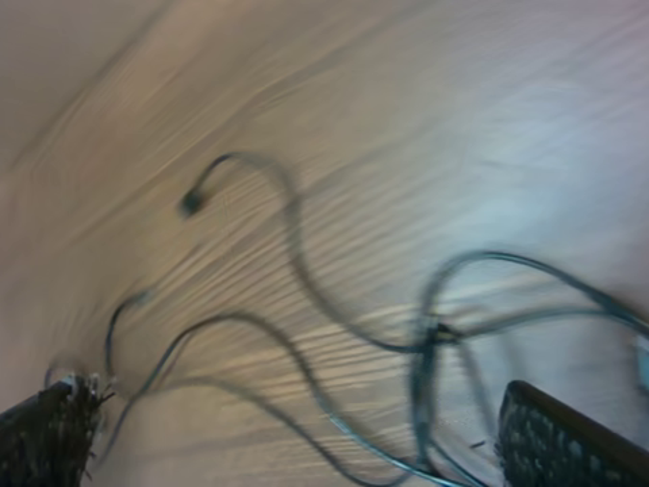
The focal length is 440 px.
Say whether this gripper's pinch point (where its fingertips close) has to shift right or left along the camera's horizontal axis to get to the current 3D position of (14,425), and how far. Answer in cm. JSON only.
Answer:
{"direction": "left", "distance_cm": 4.6}

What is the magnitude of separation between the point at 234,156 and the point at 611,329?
33.1 centimetres

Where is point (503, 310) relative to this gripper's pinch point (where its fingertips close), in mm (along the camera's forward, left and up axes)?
(213, -128, -12)

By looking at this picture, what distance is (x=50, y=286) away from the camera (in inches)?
23.15

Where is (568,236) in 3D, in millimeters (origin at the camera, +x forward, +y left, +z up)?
(287, -156, 5)

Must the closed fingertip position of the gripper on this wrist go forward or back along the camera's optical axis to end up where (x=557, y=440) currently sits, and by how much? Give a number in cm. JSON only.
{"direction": "back", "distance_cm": 1.9}

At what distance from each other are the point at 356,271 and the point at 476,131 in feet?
0.454

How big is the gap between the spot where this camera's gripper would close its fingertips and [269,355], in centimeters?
32.2

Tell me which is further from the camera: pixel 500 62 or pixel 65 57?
pixel 65 57

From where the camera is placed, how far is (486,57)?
308mm

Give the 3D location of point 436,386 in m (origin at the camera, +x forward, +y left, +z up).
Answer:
(0.332, -0.083, -0.107)

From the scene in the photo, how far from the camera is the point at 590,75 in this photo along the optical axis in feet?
0.914

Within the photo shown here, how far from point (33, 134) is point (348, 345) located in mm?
545

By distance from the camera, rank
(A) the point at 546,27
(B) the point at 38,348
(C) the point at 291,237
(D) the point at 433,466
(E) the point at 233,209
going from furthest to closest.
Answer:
(B) the point at 38,348, (E) the point at 233,209, (C) the point at 291,237, (D) the point at 433,466, (A) the point at 546,27

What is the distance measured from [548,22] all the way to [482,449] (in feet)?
0.964

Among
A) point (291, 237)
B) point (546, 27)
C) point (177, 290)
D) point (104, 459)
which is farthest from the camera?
point (104, 459)

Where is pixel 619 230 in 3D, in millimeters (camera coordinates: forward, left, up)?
(274, -180, 8)

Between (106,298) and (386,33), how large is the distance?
43.3 cm

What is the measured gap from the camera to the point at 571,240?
0.940 ft

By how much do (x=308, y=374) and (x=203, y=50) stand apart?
1.092ft

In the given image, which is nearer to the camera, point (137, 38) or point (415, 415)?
point (415, 415)

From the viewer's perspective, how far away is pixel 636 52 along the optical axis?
0.267 metres

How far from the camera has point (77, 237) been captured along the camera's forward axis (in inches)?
21.80

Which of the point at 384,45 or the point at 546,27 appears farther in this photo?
the point at 384,45

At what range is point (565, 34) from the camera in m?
0.284

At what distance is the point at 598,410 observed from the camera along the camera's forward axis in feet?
0.926

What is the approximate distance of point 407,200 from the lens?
0.338m
